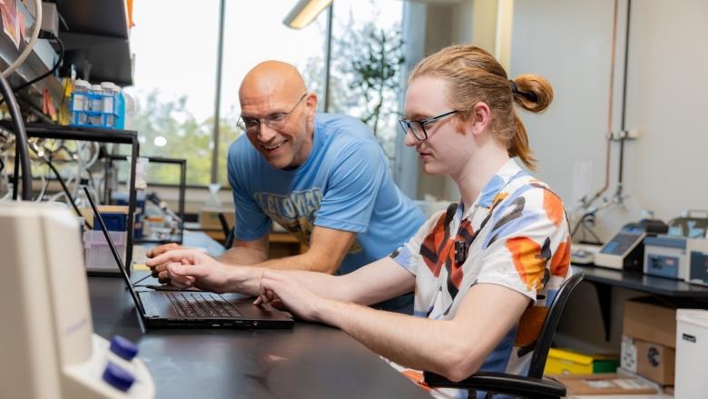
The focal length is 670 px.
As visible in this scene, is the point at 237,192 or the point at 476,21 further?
the point at 476,21

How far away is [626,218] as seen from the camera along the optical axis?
3.90m

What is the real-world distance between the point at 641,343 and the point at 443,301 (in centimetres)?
229

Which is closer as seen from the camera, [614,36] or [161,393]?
[161,393]

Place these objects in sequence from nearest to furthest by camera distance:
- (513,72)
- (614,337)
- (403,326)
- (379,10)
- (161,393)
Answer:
(161,393) < (403,326) < (614,337) < (513,72) < (379,10)

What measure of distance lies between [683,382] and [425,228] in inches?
61.9

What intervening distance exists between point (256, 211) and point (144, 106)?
3.94 m

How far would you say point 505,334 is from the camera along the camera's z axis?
43.8 inches

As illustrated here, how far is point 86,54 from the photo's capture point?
8.33ft

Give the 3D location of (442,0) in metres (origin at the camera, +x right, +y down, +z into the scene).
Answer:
(0.81, -1.81, 6.10)

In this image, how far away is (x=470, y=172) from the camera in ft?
4.47

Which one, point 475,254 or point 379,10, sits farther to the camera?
point 379,10

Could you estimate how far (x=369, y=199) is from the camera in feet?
6.26

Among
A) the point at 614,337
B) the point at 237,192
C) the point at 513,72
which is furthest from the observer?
the point at 513,72

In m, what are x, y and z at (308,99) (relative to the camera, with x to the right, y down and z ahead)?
(-0.13, -0.29, 1.96)

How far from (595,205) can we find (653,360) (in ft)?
4.09

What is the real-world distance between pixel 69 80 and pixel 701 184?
2.96 metres

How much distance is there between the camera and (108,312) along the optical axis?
3.65 feet

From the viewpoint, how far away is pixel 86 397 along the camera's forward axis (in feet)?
1.40

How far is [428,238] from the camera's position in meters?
1.50

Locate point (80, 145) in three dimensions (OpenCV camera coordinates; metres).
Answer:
(-1.18, -0.23, 2.88)

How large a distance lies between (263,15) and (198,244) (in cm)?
337

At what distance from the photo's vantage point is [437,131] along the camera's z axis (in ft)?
4.39
